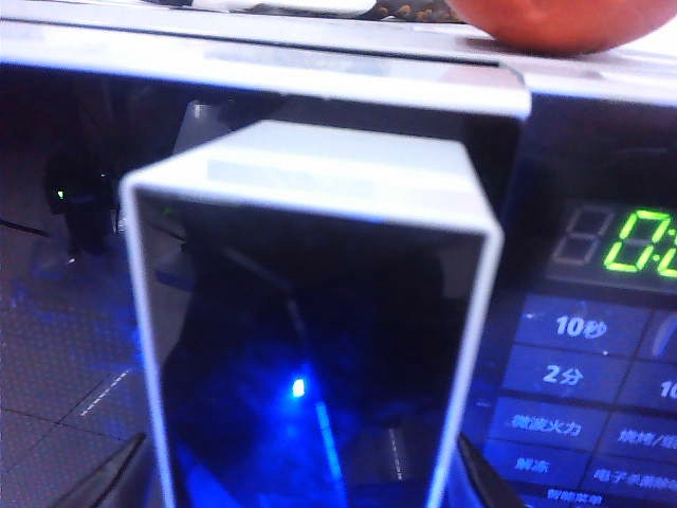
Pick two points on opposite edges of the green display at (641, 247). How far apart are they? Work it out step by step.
Actual size ≈ 1.4 cm
Endpoints: (639, 272), (646, 210)
Apparent size = √((646 − 639)² + (272 − 210)²) = 62 px
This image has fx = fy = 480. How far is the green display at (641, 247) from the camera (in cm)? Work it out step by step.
Depth = focal length × actual size ÷ apparent size = 480 × 1.4 ÷ 62 = 10.8 cm
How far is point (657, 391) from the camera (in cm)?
11.6
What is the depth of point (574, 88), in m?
0.093
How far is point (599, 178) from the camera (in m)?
0.098
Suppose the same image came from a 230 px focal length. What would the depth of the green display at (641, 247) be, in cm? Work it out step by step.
Depth = focal length × actual size ÷ apparent size = 230 × 1.4 ÷ 62 = 5.2 cm
